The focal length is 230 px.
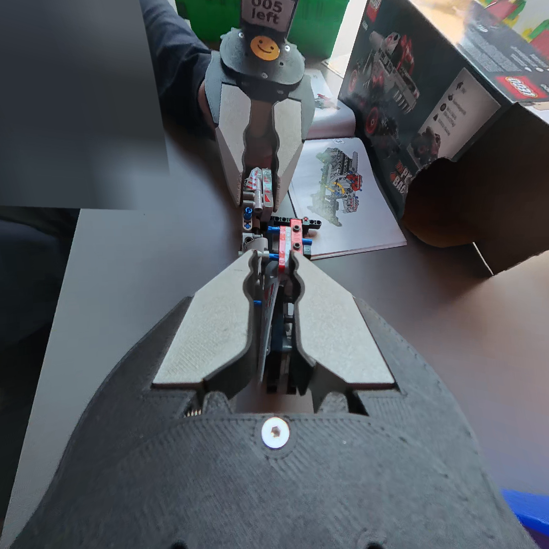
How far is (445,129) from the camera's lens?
0.716ft

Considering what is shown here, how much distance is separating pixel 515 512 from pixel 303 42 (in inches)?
25.28

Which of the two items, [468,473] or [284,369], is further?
[284,369]

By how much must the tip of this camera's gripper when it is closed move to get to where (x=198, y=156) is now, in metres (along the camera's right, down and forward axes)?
(-0.102, -0.146, 0.158)

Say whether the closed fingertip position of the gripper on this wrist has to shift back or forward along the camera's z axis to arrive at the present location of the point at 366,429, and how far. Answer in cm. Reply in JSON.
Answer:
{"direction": "back", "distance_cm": 10.2}

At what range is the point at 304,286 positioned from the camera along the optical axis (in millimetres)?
101

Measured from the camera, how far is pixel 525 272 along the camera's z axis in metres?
0.28

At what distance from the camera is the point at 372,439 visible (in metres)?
0.05

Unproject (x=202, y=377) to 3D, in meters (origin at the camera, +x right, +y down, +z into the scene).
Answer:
(-0.020, 0.029, 0.064)

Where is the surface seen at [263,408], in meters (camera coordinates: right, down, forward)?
(-0.009, 0.114, 0.196)

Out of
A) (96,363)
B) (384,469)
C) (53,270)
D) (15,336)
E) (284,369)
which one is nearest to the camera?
(384,469)

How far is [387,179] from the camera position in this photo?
1.002ft

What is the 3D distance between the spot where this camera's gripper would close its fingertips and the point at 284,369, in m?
0.08

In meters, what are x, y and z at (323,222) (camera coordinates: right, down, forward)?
(0.060, -0.064, 0.284)

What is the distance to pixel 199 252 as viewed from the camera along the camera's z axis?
25.2 cm

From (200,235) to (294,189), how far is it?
0.13m

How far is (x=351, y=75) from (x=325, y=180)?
0.594 ft

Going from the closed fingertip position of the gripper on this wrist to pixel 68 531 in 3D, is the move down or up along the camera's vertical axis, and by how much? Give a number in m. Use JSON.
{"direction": "down", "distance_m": 0.056}

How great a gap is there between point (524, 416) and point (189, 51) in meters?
0.52

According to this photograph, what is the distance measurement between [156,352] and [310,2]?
0.57 m

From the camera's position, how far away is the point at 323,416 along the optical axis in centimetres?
5.3

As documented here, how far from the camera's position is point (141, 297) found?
0.23 m

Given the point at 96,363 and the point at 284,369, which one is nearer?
the point at 284,369

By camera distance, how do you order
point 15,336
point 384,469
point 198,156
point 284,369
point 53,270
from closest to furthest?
point 384,469 → point 284,369 → point 15,336 → point 53,270 → point 198,156

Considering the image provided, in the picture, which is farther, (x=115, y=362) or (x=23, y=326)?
(x=23, y=326)

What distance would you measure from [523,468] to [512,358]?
0.308 feet

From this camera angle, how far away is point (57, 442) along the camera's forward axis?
174mm
